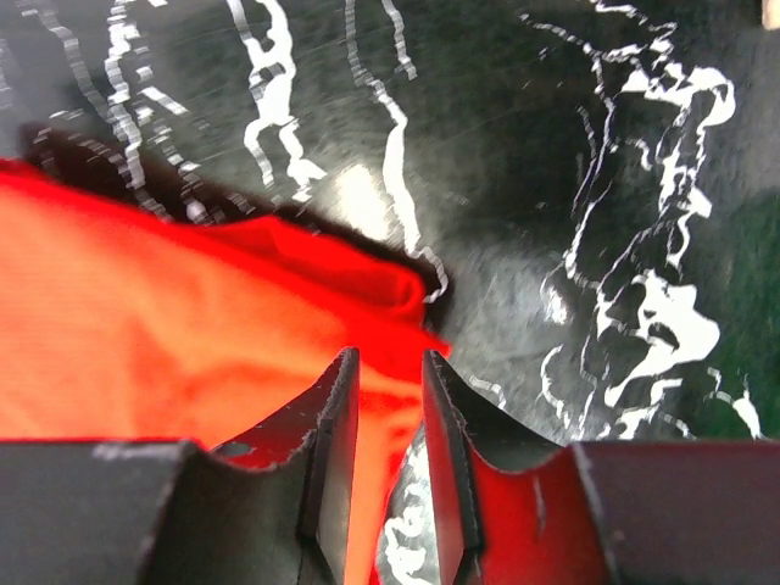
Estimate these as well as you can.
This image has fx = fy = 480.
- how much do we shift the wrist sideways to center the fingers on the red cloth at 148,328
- 10.4 cm to the left, more or less.
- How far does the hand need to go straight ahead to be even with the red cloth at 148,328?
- That'd be 4.0 cm.
